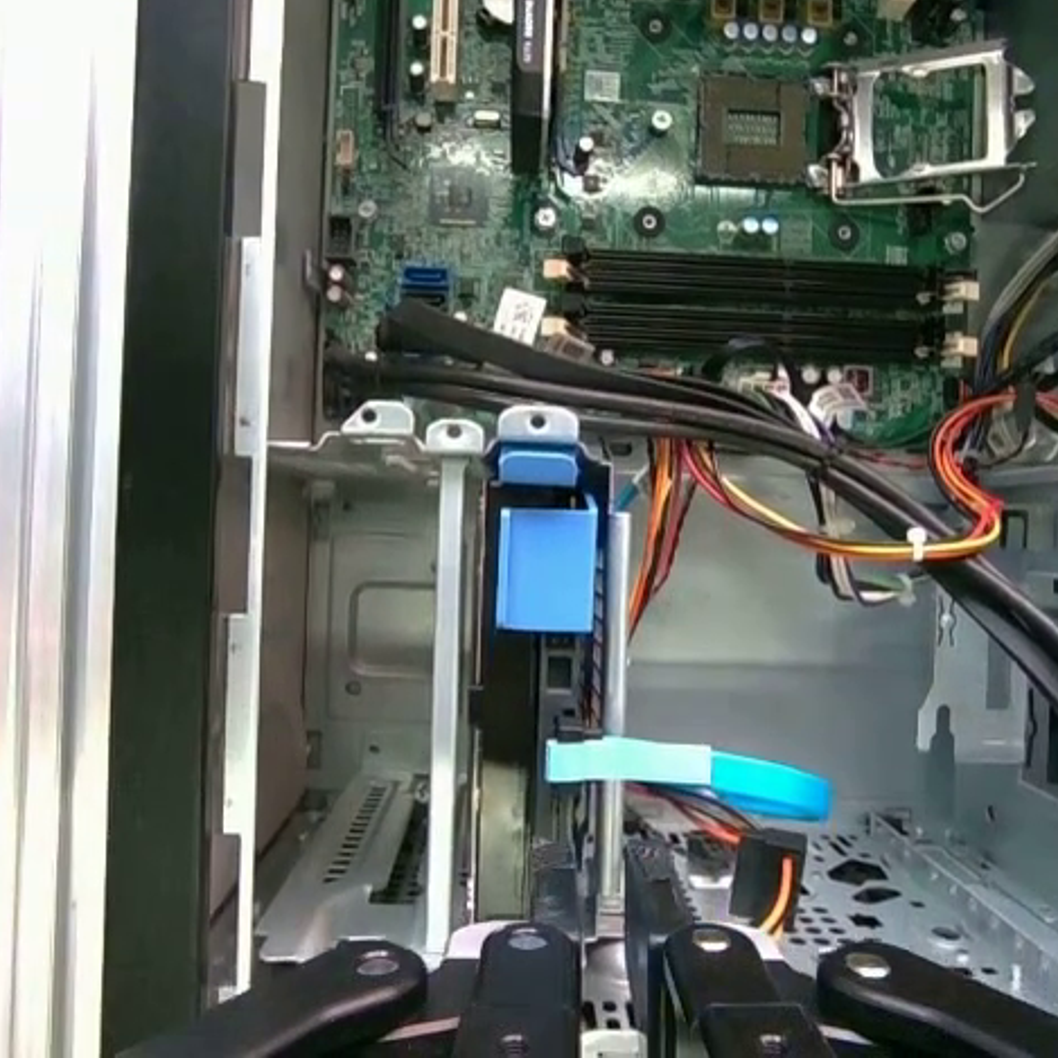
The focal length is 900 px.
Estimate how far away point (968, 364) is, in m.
0.335
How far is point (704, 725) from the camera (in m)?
0.353
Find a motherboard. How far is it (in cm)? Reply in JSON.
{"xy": [576, 165], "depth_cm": 33.2}
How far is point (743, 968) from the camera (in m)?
0.105
